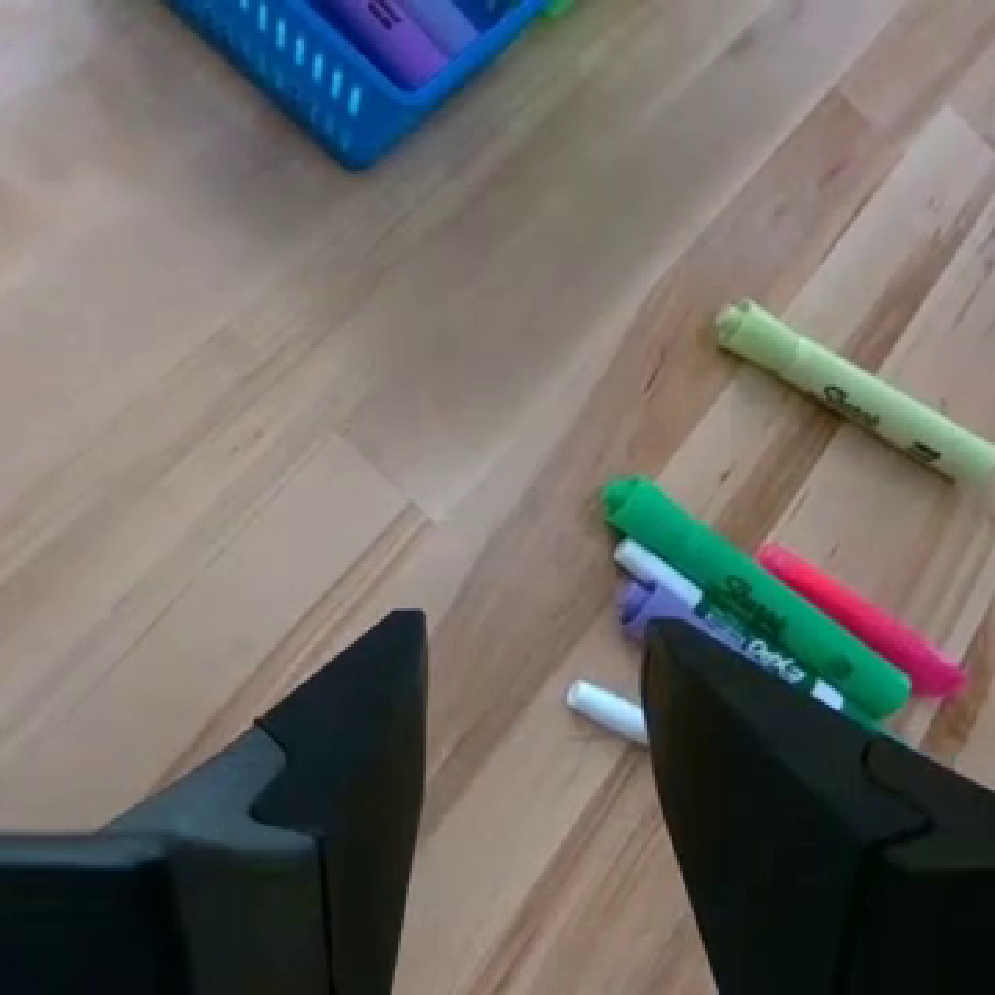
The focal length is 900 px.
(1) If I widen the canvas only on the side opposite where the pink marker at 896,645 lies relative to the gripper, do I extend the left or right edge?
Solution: left
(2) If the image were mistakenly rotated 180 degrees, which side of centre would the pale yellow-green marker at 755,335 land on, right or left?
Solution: left
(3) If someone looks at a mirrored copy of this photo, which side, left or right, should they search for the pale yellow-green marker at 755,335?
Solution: left
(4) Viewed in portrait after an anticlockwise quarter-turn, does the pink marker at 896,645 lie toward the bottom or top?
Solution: top
